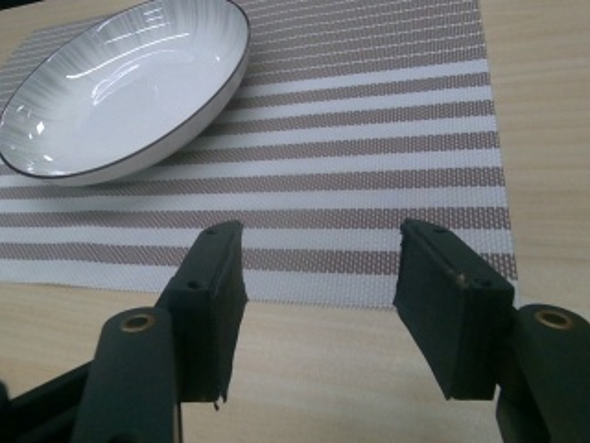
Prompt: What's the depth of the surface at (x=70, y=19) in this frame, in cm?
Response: 42.9 centimetres

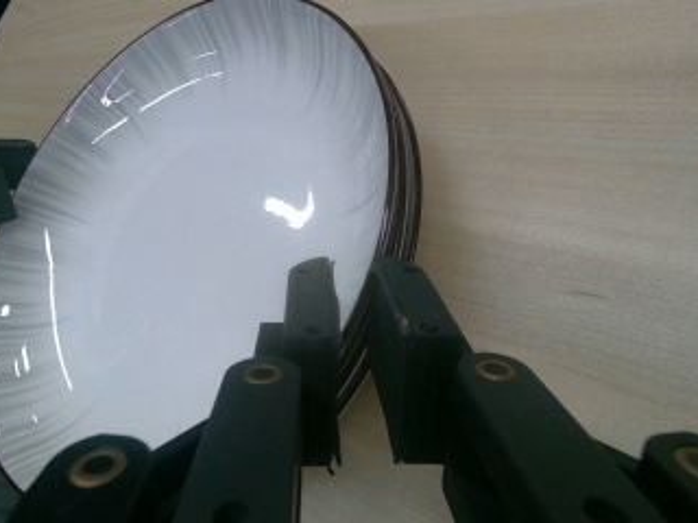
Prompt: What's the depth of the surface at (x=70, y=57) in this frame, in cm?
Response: 33.6 centimetres

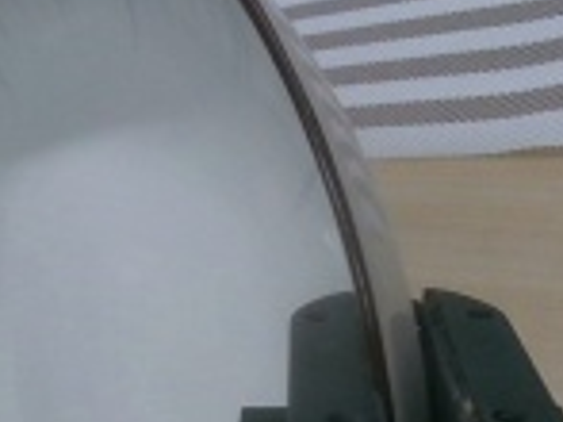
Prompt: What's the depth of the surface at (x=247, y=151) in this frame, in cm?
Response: 14.6 centimetres

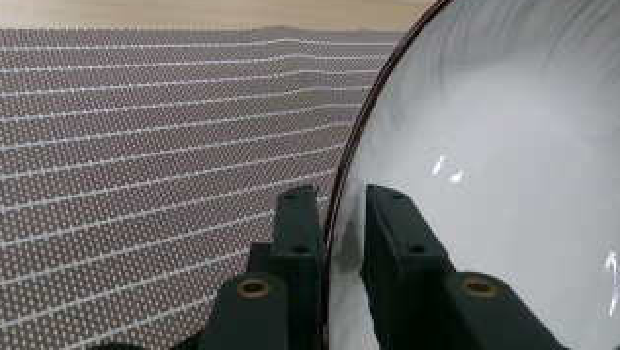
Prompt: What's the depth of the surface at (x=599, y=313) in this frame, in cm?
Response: 17.3 centimetres

